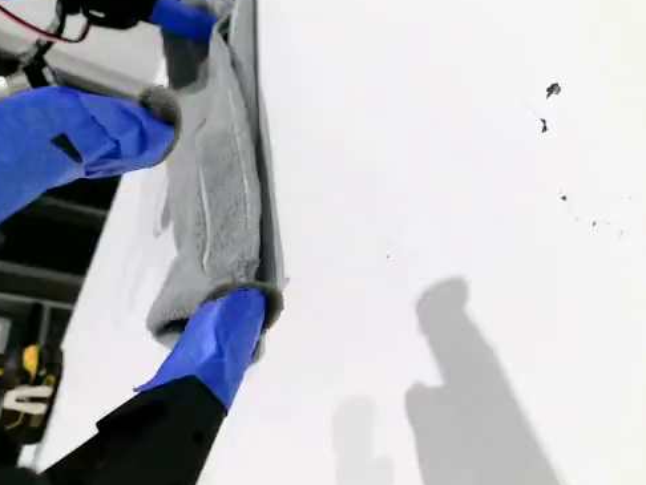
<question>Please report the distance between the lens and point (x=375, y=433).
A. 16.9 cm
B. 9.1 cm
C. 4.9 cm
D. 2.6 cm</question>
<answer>A</answer>
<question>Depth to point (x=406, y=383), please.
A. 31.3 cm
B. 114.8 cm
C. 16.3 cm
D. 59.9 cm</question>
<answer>C</answer>
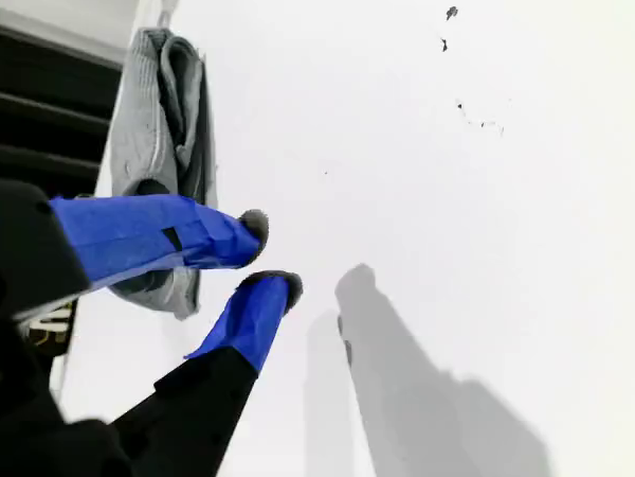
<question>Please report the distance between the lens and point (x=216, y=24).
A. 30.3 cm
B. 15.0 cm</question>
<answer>A</answer>
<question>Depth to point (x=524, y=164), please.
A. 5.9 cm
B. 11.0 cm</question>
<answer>B</answer>
